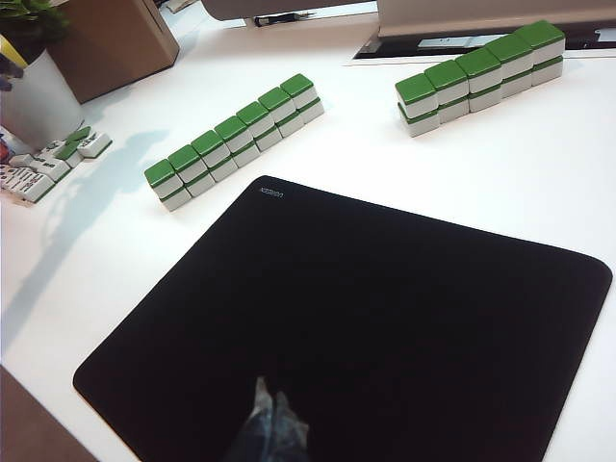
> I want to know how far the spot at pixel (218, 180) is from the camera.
54.8cm
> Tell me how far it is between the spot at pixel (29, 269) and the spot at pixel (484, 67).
59.1cm
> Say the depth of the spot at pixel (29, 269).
56.7cm
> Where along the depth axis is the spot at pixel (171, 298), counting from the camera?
43.1cm
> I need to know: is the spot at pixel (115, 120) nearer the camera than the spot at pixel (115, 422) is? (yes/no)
No
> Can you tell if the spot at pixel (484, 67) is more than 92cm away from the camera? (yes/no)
No
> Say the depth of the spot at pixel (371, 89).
57.0cm
